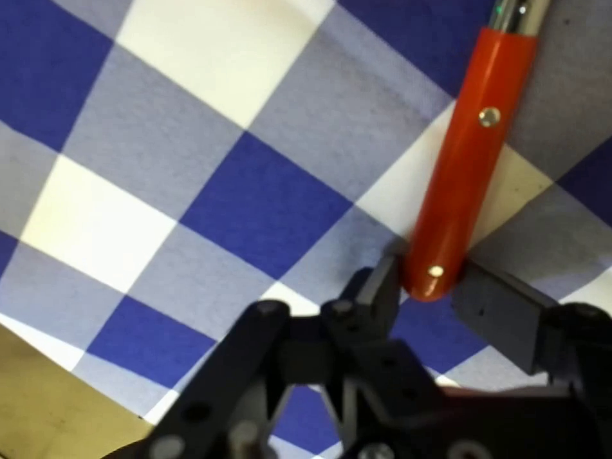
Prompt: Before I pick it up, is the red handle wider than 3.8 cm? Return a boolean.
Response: false

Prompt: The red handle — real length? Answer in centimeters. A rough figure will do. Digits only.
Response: 9

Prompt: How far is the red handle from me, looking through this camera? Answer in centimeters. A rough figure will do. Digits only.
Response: 12

